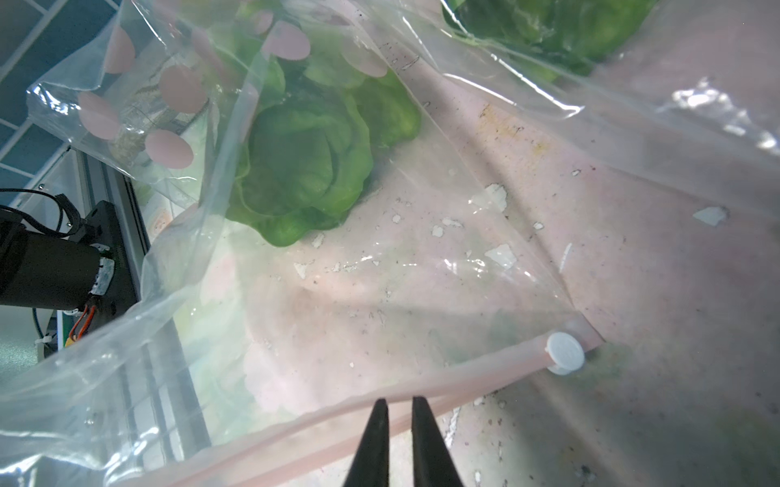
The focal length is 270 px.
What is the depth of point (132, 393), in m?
0.224
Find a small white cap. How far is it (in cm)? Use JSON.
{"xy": [564, 349], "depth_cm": 12.5}
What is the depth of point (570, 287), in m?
0.137
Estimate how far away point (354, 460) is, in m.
0.068
